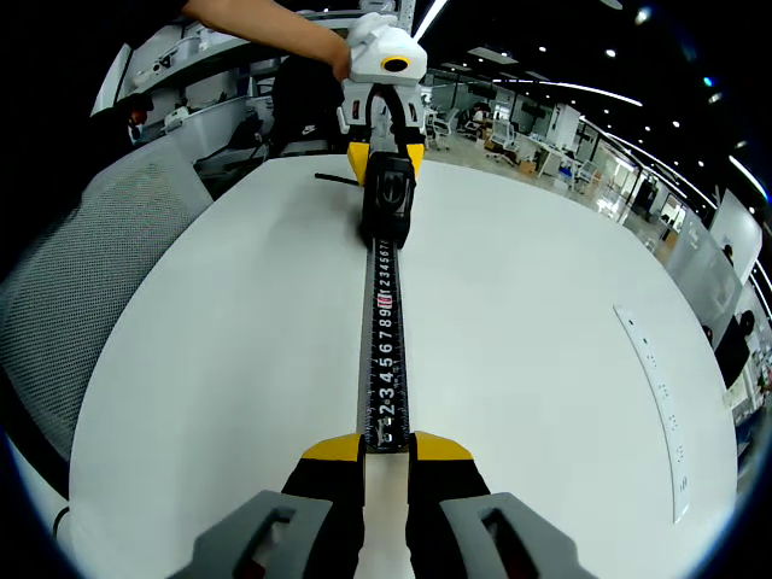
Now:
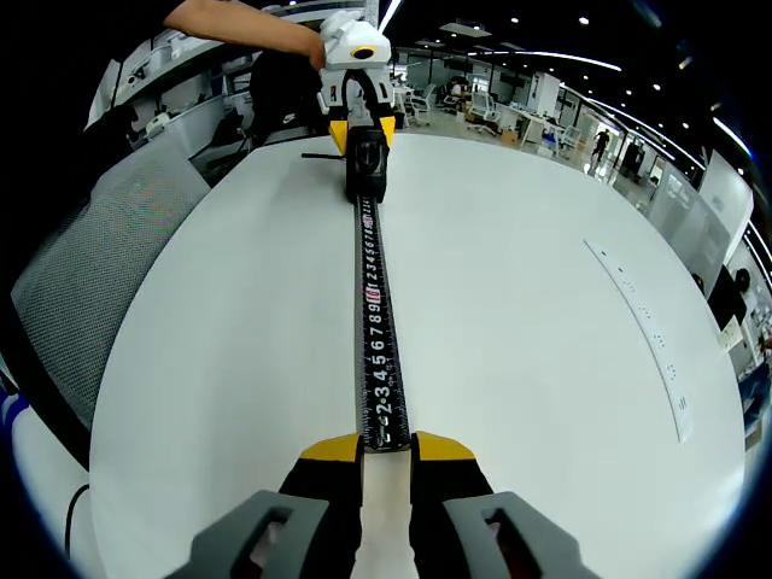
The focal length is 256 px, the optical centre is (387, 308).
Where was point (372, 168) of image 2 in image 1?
[395, 206]
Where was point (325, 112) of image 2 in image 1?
[344, 131]
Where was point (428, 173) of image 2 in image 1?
[452, 210]
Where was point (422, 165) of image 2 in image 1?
[446, 200]
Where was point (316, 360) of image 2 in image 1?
hidden
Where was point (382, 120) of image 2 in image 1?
[410, 147]
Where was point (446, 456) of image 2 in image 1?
on the gripper
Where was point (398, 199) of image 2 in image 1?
[419, 242]
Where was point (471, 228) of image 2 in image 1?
[498, 287]
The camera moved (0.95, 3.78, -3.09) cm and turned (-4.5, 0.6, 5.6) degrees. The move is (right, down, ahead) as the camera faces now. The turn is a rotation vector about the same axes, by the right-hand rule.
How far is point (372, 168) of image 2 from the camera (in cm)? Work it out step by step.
In image 1: (395, 206)
Lens distortion: too large to triangulate
Depth ≈ 25.2 cm
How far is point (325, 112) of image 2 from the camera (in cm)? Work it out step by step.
In image 1: (344, 131)
Lens distortion: too large to triangulate
Depth ≈ 24.7 cm
